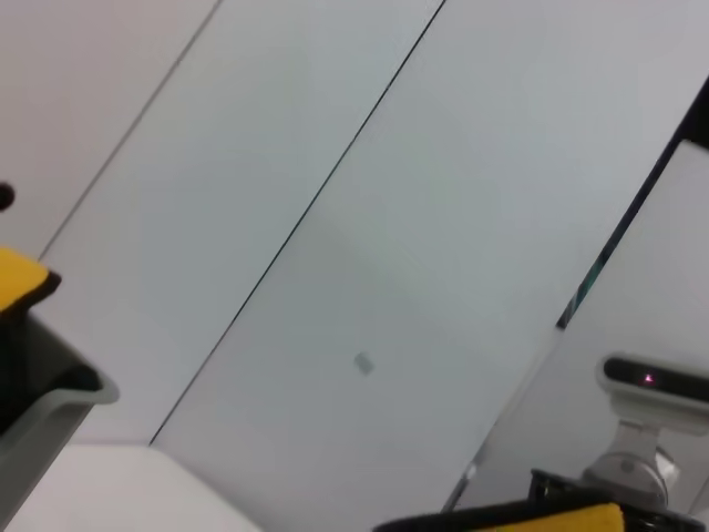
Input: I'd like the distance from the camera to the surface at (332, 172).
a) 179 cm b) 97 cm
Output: b)
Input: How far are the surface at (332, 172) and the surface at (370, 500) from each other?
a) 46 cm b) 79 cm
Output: a)
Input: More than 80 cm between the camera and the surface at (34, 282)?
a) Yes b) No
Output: b)
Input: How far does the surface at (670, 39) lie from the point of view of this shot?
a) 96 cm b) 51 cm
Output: a)
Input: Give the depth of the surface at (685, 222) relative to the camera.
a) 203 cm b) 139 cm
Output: b)
